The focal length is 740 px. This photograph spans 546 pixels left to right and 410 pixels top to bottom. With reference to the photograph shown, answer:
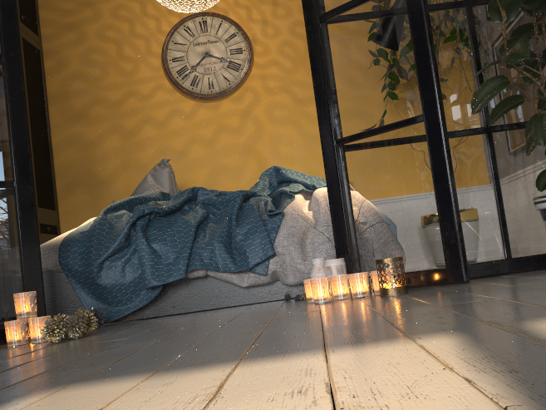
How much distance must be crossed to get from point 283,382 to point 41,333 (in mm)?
1867

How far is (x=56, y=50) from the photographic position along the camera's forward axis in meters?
6.06

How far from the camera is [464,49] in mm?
3203

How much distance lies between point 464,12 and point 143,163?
336 centimetres

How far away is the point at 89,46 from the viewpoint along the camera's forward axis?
19.8 feet

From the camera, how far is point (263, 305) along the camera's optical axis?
3.40 metres

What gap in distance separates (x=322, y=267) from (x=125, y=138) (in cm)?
327

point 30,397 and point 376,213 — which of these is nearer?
point 30,397

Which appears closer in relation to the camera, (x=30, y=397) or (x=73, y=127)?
(x=30, y=397)

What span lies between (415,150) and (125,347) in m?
1.37

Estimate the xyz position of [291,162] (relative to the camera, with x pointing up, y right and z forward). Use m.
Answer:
(0.34, 0.15, 5.88)

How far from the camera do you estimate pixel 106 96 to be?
6.00 meters

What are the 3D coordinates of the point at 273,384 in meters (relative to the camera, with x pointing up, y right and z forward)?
(-0.25, 0.00, 1.04)

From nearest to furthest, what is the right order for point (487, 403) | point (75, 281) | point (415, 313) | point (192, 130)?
point (487, 403) < point (415, 313) < point (75, 281) < point (192, 130)

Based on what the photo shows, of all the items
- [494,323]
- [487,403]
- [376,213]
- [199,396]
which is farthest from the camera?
[376,213]

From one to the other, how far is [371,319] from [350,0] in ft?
5.55

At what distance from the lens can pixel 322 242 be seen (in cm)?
351

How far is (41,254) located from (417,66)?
2.08 meters

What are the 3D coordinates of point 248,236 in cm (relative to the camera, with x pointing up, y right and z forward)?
(-15, -12, 355)

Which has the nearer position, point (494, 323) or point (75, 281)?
point (494, 323)

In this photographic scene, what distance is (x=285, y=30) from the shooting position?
5973 millimetres

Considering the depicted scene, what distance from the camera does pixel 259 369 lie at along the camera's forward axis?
1.22m

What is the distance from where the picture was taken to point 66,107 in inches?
237
